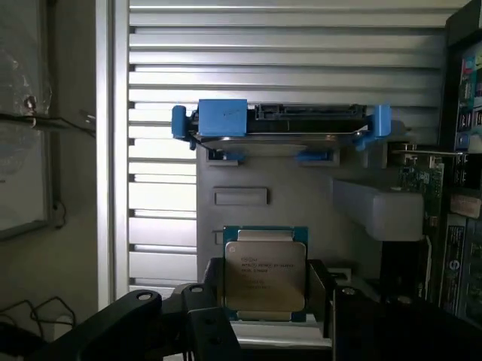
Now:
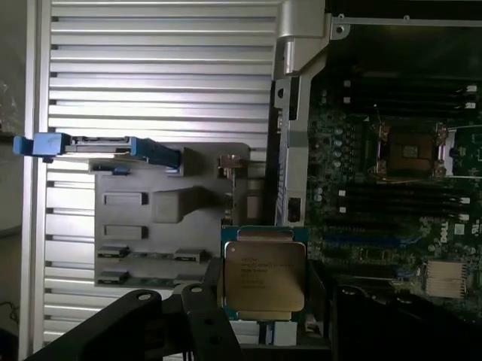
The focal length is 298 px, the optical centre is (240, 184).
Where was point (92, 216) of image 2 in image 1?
[192, 219]
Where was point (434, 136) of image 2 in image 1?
out of view
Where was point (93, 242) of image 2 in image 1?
[194, 253]
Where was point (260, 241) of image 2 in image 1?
moved
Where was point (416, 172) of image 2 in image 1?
out of view
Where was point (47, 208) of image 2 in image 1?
[129, 210]
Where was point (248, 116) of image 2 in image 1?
[407, 86]
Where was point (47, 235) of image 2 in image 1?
[130, 245]
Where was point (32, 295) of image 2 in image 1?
hidden
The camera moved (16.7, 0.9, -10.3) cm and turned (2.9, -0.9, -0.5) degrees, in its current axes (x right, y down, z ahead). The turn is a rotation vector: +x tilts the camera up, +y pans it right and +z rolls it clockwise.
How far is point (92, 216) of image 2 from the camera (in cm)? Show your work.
Match in image 1: (192, 219)
Lens distortion: small
Corrected for the turn = (192, 219) rotated by (-2.9, 0.9, 0.5) degrees = (196, 234)
Disparity in x = 196 - 92 = 104 px
Pixels from centre = 196 - 240 = -44 px
Depth = (focal length * move right - pixels from centre * move ahead) / disparity = (298 * 16.7 - (-44) * (-10.3)) / 104 = (4976.6 - 453.2) / 104 = 4523.4 / 104 = 43.5 cm
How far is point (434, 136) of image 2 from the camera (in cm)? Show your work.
Match in image 1: out of view, so can't triangulate
Depth by eye ≈ 37.1 cm
